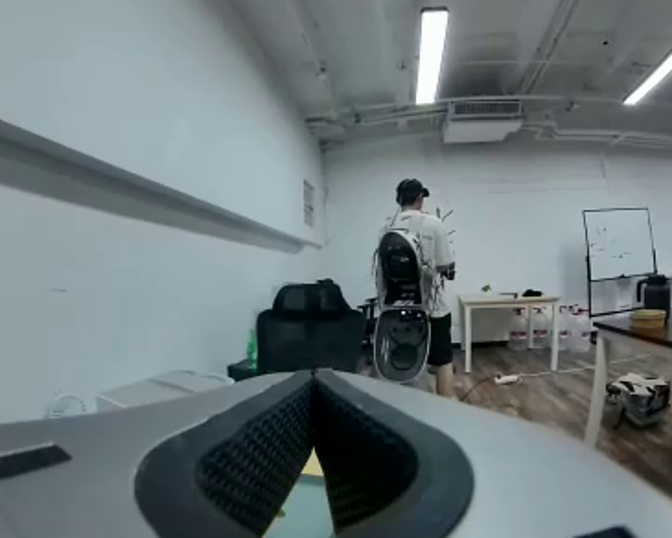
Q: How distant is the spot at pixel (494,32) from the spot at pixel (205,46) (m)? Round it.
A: 2.86 meters
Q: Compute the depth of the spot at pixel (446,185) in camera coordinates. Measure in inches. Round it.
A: 149 inches
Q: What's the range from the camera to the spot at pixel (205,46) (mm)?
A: 1329 millimeters
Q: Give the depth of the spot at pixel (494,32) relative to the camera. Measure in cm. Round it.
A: 213 centimeters
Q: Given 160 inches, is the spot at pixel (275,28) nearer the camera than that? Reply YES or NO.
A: YES
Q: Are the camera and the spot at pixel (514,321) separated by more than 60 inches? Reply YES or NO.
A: YES
